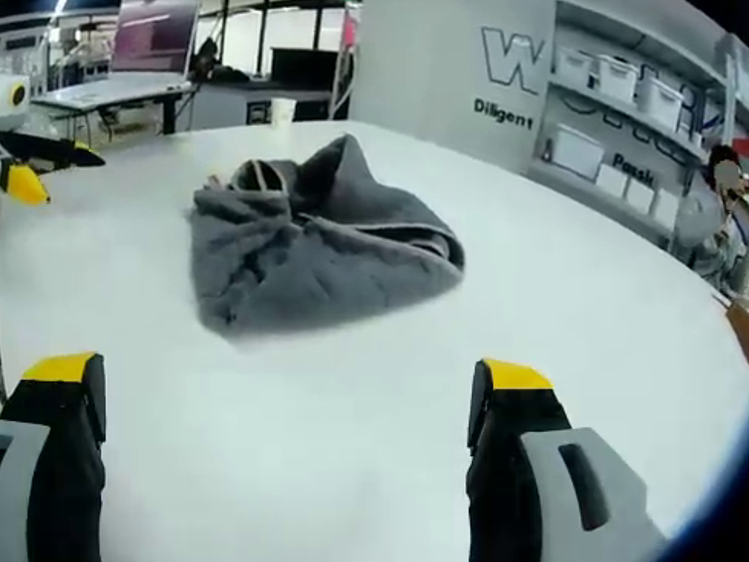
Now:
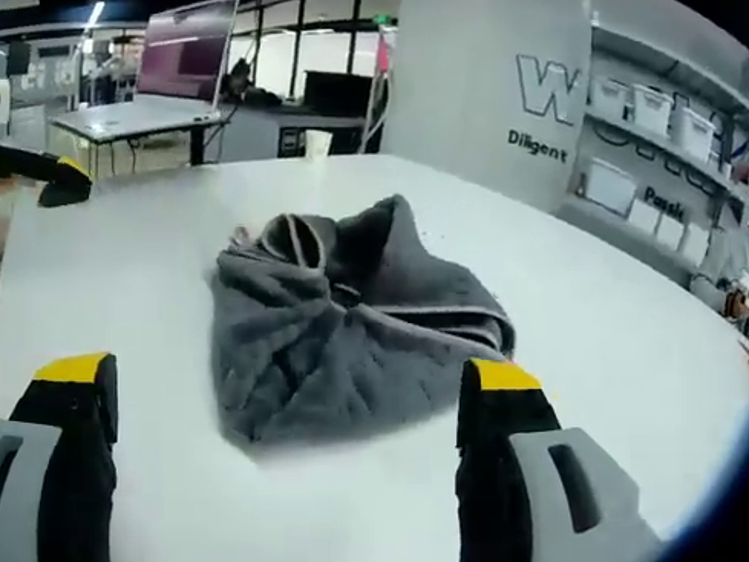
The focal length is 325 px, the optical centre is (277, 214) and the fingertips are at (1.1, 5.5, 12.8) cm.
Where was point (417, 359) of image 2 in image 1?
[369, 260]
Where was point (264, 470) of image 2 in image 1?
[241, 350]
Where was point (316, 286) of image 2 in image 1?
[278, 205]
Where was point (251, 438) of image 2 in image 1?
[228, 319]
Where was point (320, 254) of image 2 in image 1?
[283, 188]
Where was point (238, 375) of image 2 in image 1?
[214, 272]
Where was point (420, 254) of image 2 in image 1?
[369, 183]
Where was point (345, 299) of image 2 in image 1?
[307, 224]
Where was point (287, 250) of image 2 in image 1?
[253, 187]
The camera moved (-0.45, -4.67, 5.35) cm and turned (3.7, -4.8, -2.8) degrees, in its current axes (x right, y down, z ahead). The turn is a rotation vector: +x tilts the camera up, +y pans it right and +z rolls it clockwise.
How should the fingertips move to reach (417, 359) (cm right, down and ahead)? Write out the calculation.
Same point in image 1: (369, 260)
Lens distortion: too large to triangulate
Estimated depth ≈ 21.1 cm
Right of the camera ≈ 10.5 cm
Down from the camera ≈ 10.9 cm
From the fingertips = (right, down, depth) - fingertips = (10.5, 10.9, 21.1) - (1.1, 5.5, 12.8) = (9.4, 5.4, 8.3) cm
If I closed now, would that point be between the fingertips? no
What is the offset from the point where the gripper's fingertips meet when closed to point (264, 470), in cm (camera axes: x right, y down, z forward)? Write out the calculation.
Same point in image 1: (241, 350)
Lens distortion: too large to triangulate
Estimated depth ≈ 15.0 cm
Right of the camera ≈ -0.8 cm
Down from the camera ≈ 15.4 cm
From the fingertips = (right, down, depth) - fingertips = (-0.8, 15.4, 15.0) - (1.1, 5.5, 12.8) = (-1.9, 9.9, 2.2) cm
If I closed now, would that point be between the fingertips? no
